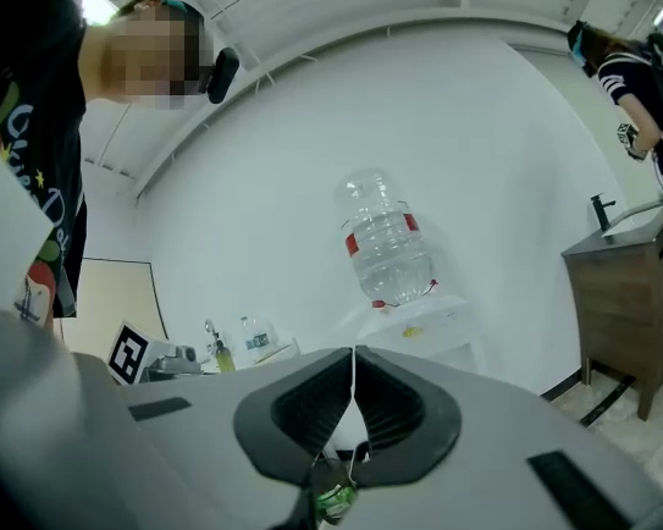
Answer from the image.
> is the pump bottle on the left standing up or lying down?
The pump bottle is standing upright.
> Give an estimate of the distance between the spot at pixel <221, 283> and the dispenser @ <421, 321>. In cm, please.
119.8
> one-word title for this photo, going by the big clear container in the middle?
Bottle
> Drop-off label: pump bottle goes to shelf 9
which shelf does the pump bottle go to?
Shelf 9
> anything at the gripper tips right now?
There's a small item with green on it at the jaw tips, but I can't tell exactly what it is.
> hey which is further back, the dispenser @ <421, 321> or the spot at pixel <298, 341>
spot at pixel <298, 341>
